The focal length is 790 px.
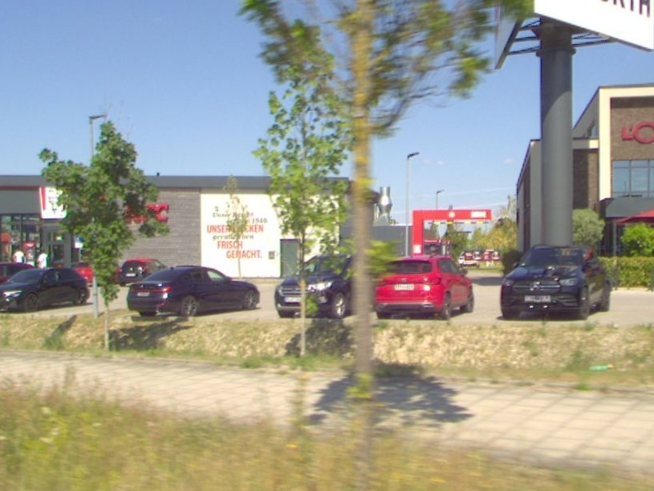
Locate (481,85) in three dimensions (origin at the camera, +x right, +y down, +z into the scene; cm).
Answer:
(95, -94, 480)

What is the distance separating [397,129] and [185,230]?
4507 cm

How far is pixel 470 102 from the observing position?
4.63 metres

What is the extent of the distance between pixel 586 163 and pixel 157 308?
27.0 metres

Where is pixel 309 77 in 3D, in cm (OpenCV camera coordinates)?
(-10, -93, 458)

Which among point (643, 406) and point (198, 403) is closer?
point (643, 406)

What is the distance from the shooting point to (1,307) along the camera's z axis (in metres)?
27.1

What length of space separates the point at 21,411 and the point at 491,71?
5.05 meters

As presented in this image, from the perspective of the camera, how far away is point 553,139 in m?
30.0

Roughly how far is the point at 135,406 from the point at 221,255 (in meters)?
41.8

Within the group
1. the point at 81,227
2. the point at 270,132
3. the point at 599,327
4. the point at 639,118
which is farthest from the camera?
the point at 639,118

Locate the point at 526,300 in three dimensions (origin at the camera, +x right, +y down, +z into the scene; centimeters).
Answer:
(463, 123, 1812)

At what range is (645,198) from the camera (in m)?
36.4

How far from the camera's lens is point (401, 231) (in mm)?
46097

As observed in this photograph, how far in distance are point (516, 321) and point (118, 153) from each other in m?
9.81

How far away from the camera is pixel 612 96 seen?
133 feet

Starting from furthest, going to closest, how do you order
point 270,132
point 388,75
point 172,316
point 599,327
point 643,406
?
point 172,316 → point 599,327 → point 270,132 → point 643,406 → point 388,75

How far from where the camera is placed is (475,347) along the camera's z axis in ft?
54.1

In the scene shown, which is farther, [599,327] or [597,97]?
[597,97]

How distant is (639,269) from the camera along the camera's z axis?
2880 centimetres

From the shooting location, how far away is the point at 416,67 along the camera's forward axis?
4.39m

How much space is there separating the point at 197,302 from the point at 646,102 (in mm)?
28046

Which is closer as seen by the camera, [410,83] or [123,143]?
[410,83]
